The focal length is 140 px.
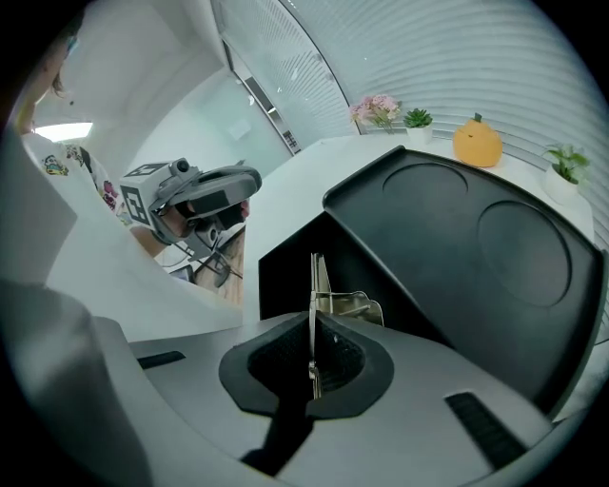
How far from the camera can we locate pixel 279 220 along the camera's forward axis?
0.363 meters

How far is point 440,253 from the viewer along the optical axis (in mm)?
71

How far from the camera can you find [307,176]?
0.461 metres

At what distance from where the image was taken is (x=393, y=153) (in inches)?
5.86

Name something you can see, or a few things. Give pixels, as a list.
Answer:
- container (457,237)

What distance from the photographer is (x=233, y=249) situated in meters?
2.389

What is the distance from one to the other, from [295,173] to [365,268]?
1.729 feet

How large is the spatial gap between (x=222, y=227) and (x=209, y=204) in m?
0.086

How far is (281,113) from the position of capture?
1.126 meters

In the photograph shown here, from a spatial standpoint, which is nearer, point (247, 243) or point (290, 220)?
point (290, 220)

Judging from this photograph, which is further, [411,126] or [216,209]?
[411,126]

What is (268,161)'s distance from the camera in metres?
2.100

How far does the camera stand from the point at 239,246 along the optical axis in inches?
91.83

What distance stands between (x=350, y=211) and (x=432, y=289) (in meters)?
0.096

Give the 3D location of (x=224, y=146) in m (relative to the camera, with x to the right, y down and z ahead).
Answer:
(-1.291, -1.415, 1.780)

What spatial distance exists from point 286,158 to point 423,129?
7.564 ft

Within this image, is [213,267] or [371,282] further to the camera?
[213,267]

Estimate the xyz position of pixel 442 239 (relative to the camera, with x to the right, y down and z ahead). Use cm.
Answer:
(8.8, 0.0, 7.4)
